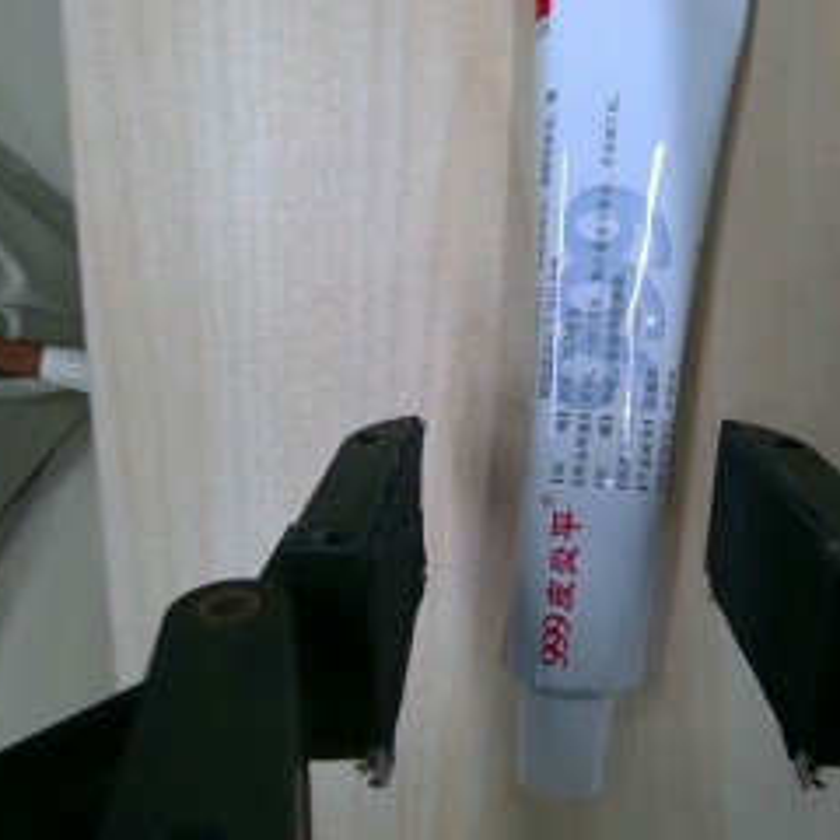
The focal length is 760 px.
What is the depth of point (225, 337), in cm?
12.8
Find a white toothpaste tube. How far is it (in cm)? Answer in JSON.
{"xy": [635, 57], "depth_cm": 11.0}
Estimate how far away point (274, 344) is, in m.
0.13
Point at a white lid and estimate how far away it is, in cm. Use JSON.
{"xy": [561, 722], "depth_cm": 11.2}
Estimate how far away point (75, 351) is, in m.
0.22
